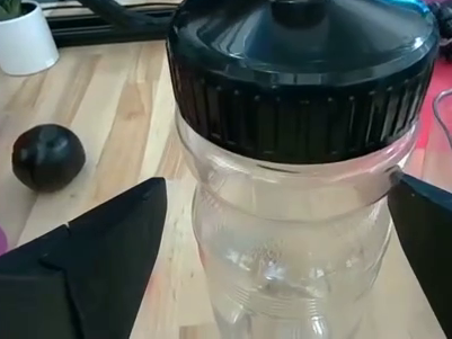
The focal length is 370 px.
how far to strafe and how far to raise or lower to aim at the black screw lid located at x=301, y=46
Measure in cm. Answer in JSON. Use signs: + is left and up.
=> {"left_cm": 0.0, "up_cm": 4.5}
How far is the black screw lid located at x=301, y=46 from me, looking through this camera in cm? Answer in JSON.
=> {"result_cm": 7.8}
